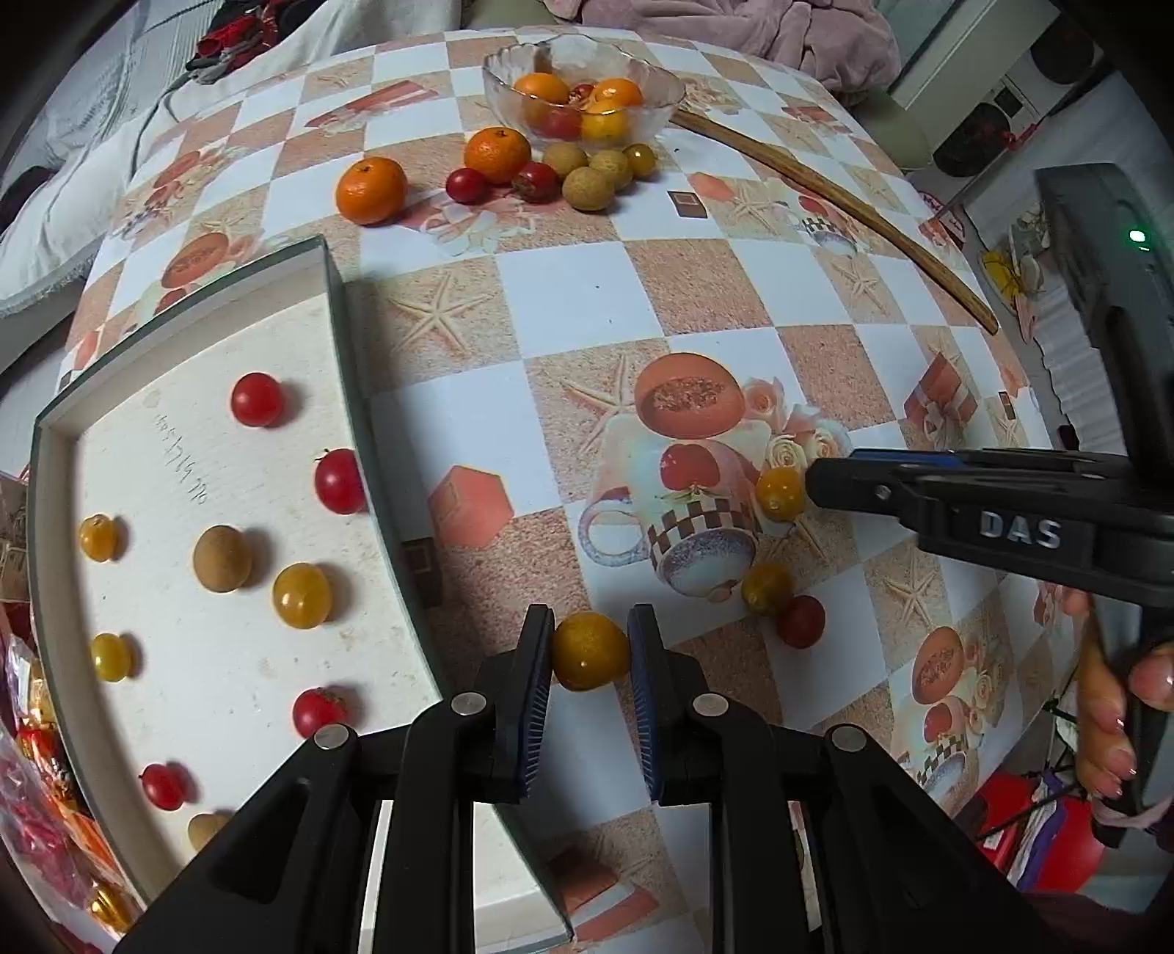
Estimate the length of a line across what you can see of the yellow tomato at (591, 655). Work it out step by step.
Real size ~ 2.0 cm
Edges: (591, 610), (591, 690)
Size in the image = 690 - 610 = 80 px
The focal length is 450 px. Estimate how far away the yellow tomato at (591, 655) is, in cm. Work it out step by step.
Distance = focal length * real size / size in the image = 450 * 2.0 / 80 = 11.2 cm
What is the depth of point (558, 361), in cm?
18.3
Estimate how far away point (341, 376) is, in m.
0.13
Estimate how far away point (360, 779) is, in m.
0.06
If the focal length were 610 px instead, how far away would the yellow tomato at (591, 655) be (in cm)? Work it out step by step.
Distance = focal length * real size / size in the image = 610 * 2.0 / 80 = 15.2 cm
